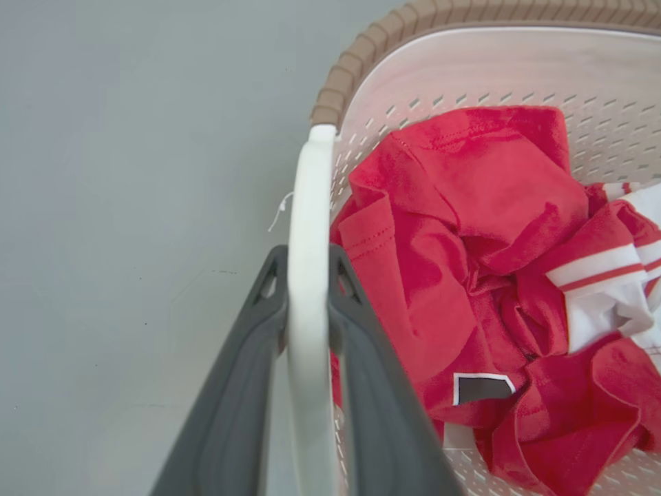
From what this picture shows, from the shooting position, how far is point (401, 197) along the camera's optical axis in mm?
157

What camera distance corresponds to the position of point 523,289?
0.621ft

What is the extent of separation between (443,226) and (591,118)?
103 millimetres

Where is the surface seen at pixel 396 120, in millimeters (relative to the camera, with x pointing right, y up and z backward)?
(31, 61, -162)

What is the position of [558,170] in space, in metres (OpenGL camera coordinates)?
(0.111, 0.038, -0.173)

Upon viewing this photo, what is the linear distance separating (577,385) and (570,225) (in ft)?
0.274

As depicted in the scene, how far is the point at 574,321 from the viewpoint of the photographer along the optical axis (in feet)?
0.594

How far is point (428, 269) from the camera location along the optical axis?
0.515 feet

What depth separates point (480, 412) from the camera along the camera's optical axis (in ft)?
0.622

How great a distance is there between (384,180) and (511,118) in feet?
0.238

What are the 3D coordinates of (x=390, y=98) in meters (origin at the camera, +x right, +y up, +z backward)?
(0.026, 0.065, -0.148)

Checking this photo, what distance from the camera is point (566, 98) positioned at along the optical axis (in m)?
0.170

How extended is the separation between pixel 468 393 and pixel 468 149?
0.121 metres

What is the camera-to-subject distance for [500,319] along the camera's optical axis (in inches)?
7.90

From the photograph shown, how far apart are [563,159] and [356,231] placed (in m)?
0.118

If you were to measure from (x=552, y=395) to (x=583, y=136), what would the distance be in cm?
14.1

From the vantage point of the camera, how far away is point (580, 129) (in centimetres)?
18.8

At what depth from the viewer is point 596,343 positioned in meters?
0.184
